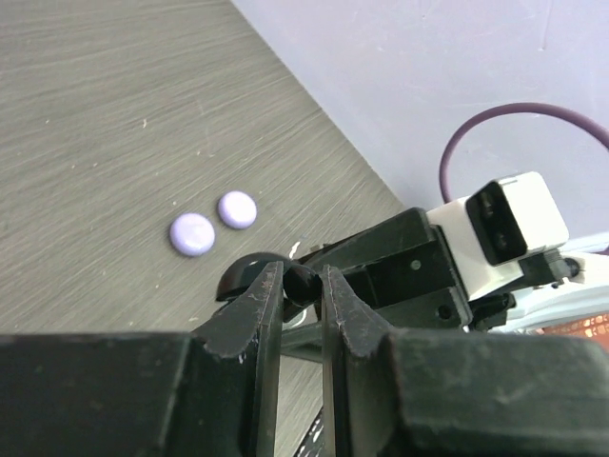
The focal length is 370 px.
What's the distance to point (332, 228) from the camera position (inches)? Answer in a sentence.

The estimated depth of point (332, 228) from the camera is 22.4 inches.

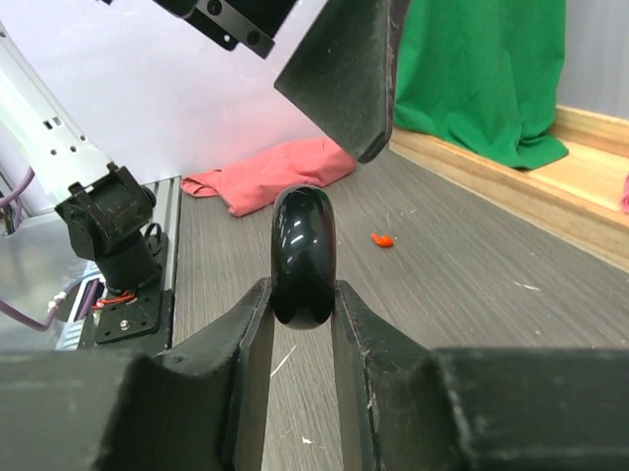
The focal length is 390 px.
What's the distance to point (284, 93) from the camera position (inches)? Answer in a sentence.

The estimated depth of point (284, 93) from the camera is 6.3 inches.

